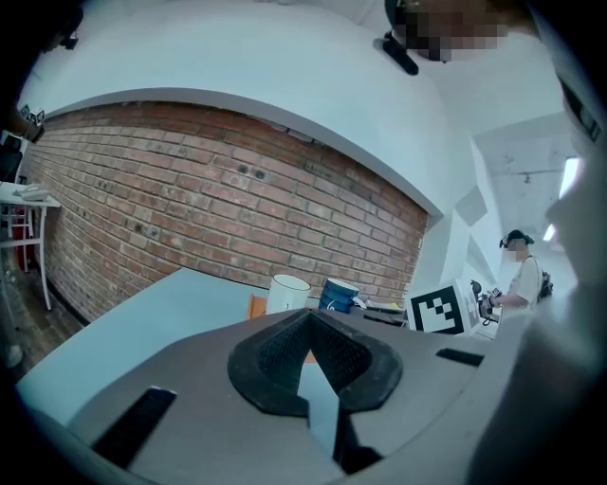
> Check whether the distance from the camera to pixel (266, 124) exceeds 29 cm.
yes
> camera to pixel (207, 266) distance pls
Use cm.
about 49.0 cm
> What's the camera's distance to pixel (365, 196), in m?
about 0.660 m
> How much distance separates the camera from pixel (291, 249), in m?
about 0.579 m
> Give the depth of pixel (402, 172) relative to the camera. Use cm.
about 55.1 cm
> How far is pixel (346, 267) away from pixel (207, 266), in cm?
about 60.0 cm
